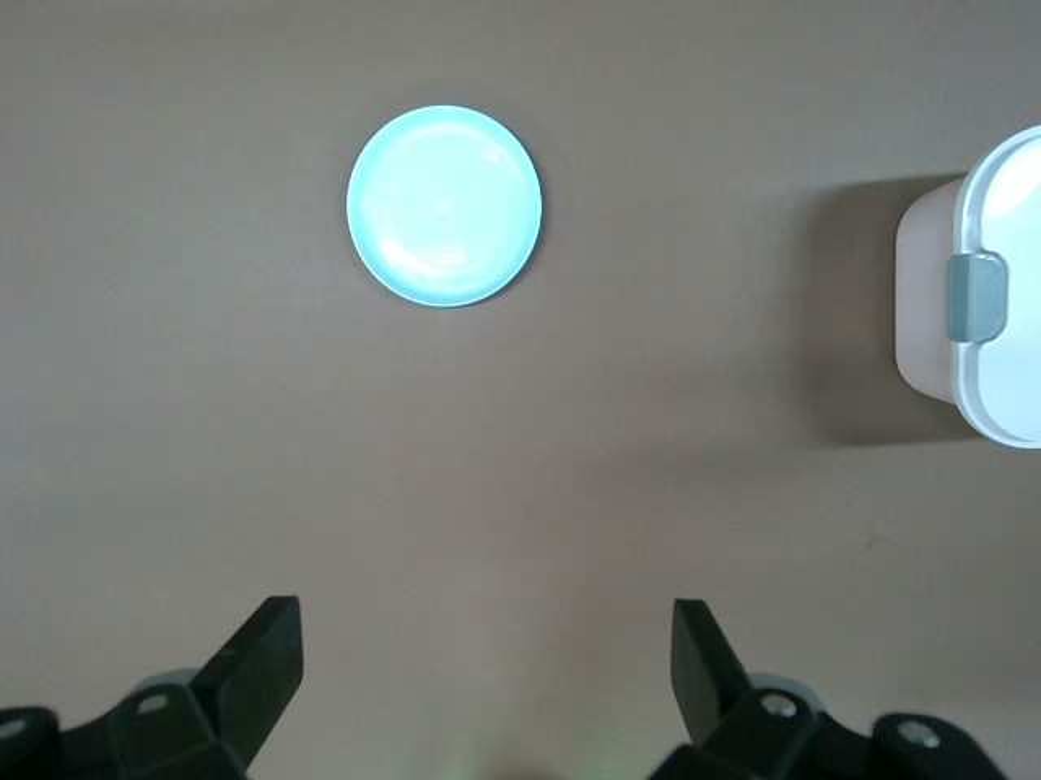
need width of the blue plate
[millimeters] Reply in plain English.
Around 186 millimetres, I'd say.
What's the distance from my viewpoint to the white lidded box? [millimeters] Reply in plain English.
456 millimetres, roughly.
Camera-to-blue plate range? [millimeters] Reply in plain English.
608 millimetres.
